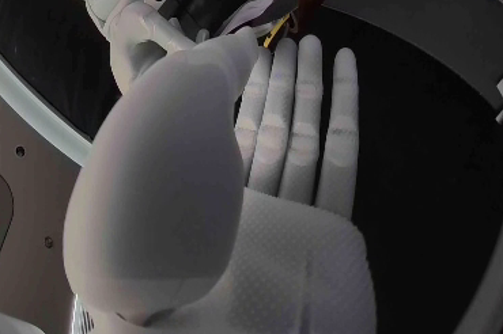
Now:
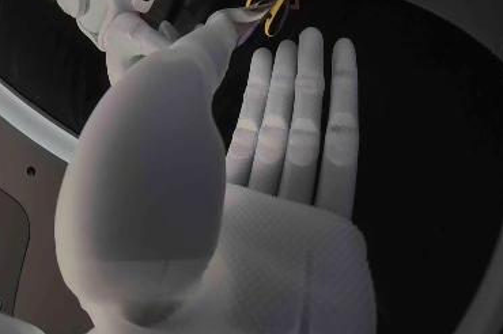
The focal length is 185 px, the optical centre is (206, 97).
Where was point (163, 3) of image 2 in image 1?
[170, 6]
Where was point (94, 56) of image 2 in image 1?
[95, 46]
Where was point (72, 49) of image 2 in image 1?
[74, 36]
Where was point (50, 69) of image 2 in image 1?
[50, 53]
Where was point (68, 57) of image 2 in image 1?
[69, 44]
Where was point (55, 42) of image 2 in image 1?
[57, 26]
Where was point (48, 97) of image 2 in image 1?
[45, 79]
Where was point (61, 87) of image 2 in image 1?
[59, 72]
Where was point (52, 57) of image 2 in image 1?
[53, 41]
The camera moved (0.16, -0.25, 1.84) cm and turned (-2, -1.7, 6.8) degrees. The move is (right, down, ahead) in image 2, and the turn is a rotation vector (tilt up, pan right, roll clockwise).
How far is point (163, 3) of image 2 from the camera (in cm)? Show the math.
In image 1: (170, 6)
Lens distortion: too large to triangulate
Depth by eye ≈ 108.8 cm
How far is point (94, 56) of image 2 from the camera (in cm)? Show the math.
In image 1: (95, 46)
Lens distortion: too large to triangulate
Depth by eye ≈ 106.9 cm
